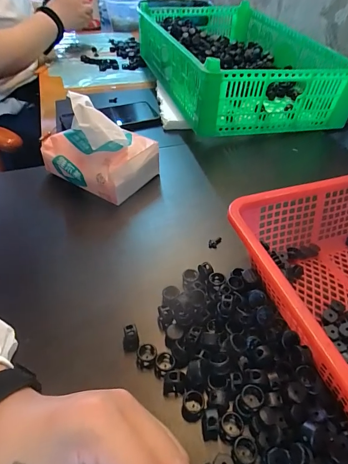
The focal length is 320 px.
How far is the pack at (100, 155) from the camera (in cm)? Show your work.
Endpoints: (47, 134), (143, 186)
Real size ≈ 14.5 cm
Size in pixels = sqrt((143 - 47)^2 + (186 - 134)^2) = 109 px
Depth = focal length * real size / size in pixels = 320 * 14.5 / 109 = 42.6 cm
